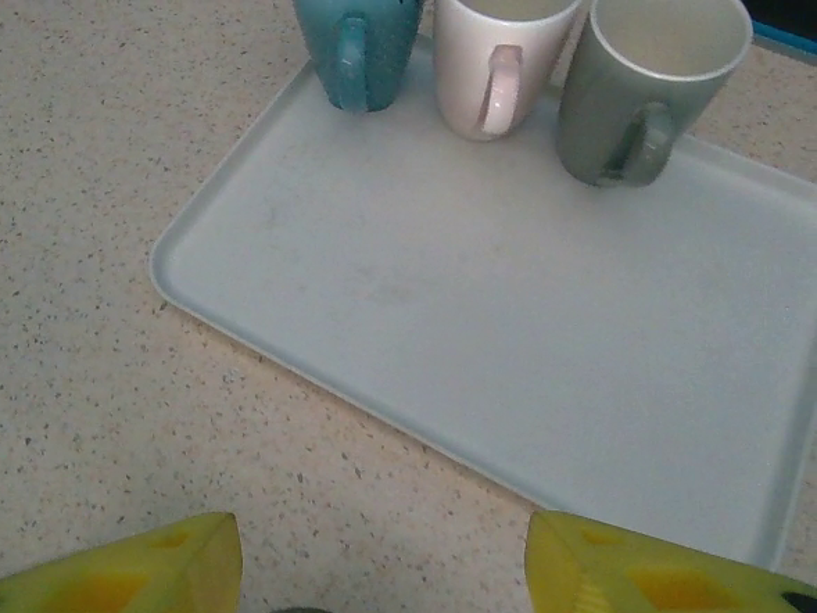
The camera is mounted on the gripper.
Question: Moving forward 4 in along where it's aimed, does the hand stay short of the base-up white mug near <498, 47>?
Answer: Yes

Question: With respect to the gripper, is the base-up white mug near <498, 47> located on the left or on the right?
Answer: Right

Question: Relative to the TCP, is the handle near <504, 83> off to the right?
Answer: Yes

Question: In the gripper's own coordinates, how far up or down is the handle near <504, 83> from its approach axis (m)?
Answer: Up: 0.067 m

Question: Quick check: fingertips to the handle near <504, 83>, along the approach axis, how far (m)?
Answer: About 0.239 m

